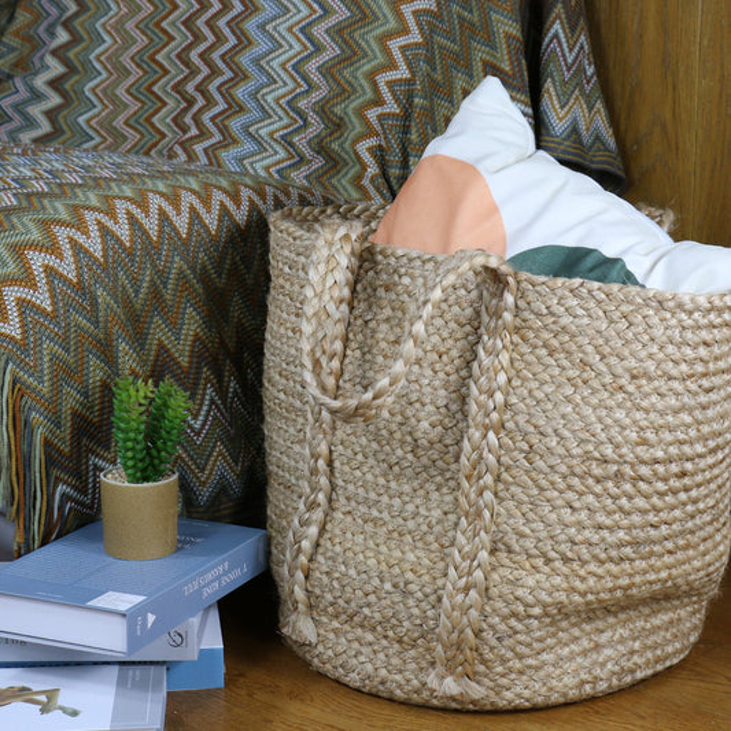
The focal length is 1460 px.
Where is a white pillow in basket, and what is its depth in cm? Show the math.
Position in the image: (536, 209)
Opposite edges: (418, 165), (728, 283)
Apparent size = sqrt((728 - 418)^2 + (283 - 165)^2) = 332 px
True size ≈ 29.9 cm
Distance = focal length * true size / apparent size = 1460 * 29.9 / 332 = 131.5 cm
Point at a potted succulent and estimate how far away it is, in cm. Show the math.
Position in the image: (143, 469)
Opposite edges: (136, 558), (151, 381)
Apparent size = sqrt((151 - 136)^2 + (558 - 381)^2) = 178 px
True size ≈ 15.5 cm
Distance = focal length * true size / apparent size = 1460 * 15.5 / 178 = 127.1 cm
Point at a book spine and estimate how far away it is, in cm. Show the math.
Position in the image: (195, 593)
Opposite edges: (128, 637), (265, 547)
Apparent size = sqrt((265 - 128)^2 + (637 - 547)^2) = 164 px
True size ≈ 14.2 cm
Distance = focal length * true size / apparent size = 1460 * 14.2 / 164 = 126.4 cm
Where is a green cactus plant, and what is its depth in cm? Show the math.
Position in the image: (147, 427)
Opposite edges: (144, 482), (150, 380)
Apparent size = sqrt((150 - 144)^2 + (482 - 380)^2) = 102 px
True size ≈ 8.9 cm
Distance = focal length * true size / apparent size = 1460 * 8.9 / 102 = 127.4 cm
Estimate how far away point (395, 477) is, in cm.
125.3
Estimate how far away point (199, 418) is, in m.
1.439
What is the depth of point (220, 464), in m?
1.461
